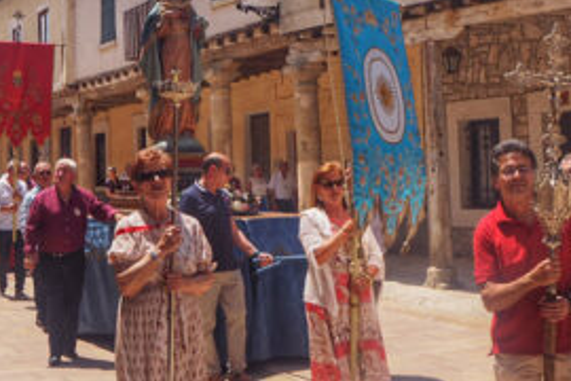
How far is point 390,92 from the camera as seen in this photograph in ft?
17.8

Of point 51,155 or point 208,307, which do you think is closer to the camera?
point 208,307

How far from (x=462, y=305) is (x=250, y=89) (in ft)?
32.3

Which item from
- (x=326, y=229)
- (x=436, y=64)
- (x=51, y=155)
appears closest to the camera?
(x=326, y=229)

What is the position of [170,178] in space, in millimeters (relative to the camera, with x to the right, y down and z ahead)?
(-543, -55, 4258)

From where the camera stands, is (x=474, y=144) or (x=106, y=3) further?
(x=106, y=3)

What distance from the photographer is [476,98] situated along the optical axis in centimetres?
1478

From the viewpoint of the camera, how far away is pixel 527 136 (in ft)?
45.1

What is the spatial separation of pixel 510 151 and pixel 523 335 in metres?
0.72

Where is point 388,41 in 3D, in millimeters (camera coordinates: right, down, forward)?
(624, -911, 5527)

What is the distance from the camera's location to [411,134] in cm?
549

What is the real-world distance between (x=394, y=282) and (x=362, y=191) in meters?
7.59

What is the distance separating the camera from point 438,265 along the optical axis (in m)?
11.9

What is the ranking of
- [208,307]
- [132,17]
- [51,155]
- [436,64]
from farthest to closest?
[51,155] → [132,17] → [436,64] → [208,307]

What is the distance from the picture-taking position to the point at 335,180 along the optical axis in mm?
5334

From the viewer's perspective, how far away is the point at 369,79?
521 cm

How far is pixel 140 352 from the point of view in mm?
3998

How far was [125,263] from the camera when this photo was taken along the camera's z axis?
398 cm

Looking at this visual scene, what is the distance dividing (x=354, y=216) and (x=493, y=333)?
147cm

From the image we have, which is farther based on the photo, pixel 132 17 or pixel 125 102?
pixel 125 102

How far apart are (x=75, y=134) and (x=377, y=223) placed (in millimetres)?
19030

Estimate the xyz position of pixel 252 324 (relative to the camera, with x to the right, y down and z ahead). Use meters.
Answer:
(-0.27, 1.06, 7.35)

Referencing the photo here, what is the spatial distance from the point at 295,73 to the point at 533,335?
10697 millimetres
